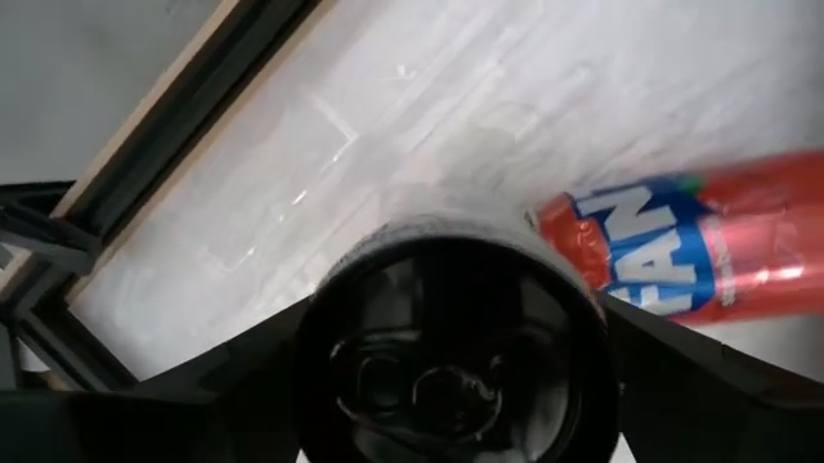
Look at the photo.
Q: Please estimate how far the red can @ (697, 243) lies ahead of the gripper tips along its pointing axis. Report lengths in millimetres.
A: ~42 millimetres
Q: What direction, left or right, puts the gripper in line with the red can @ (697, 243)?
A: right
